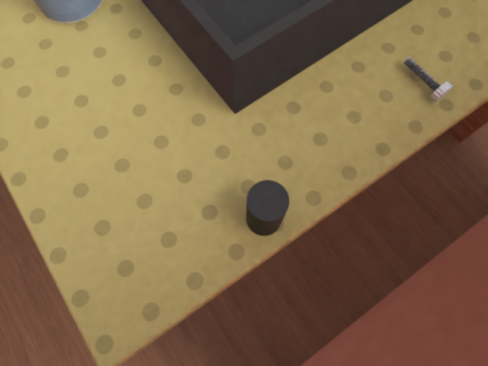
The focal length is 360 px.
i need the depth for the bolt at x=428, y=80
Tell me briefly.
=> Roughly 32.5 cm.
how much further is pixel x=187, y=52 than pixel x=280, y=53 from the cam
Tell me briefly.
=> Roughly 4.7 cm farther from the camera.
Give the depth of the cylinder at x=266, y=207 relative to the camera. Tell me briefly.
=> About 24.3 cm from the camera.
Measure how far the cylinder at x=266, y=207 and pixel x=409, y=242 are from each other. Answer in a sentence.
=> I get 101.4 cm.
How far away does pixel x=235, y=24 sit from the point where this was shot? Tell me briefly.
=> Roughly 35.7 cm.
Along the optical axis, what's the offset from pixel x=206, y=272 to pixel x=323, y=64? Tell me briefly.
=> 6.5 cm farther.
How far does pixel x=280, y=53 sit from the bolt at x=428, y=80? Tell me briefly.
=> About 14.3 cm apart.
